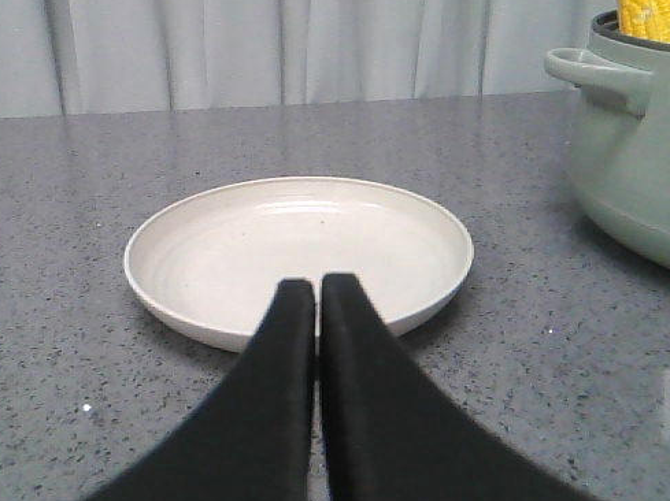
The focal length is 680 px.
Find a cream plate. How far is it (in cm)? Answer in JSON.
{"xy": [207, 262], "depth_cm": 41.4}
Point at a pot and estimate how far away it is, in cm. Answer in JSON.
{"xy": [669, 130], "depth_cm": 36.0}
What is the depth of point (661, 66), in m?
0.360
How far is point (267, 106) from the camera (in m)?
0.808
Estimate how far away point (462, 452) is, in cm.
6.8
